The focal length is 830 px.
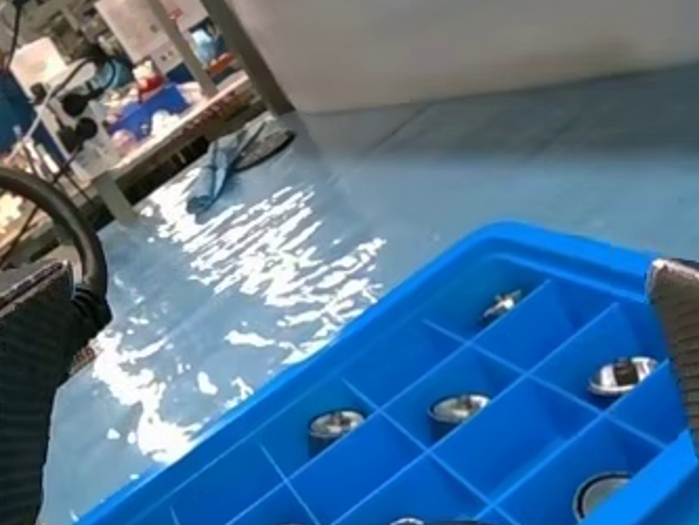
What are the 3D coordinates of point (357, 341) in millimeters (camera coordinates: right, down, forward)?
(3, 40, 438)

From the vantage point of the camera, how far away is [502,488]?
13.35 inches

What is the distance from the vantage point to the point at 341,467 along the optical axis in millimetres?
383

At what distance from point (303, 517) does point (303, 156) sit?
0.70 metres

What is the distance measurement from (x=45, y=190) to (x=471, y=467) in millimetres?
218

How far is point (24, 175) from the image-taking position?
0.608 feet

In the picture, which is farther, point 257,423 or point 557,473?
point 257,423

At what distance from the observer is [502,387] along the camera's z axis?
1.262 ft

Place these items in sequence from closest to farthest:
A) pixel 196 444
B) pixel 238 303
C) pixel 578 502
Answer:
pixel 578 502 → pixel 196 444 → pixel 238 303

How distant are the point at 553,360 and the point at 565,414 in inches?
1.02

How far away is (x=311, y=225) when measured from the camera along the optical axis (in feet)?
2.70

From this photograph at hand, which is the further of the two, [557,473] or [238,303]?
[238,303]

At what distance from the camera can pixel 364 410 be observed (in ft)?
1.39

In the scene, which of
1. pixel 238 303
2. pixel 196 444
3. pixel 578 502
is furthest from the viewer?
pixel 238 303

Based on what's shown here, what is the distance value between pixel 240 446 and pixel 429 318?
118 mm

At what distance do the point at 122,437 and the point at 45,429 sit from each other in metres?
0.60

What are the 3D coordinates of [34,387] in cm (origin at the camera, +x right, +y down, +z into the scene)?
(-3.4, 1.4, 8.8)

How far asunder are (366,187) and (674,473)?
594 mm

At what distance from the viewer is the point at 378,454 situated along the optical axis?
1.264 ft

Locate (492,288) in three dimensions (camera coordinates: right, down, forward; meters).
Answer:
(0.074, 0.013, 0.455)

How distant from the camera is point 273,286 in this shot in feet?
2.45

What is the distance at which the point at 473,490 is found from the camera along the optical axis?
0.32 m
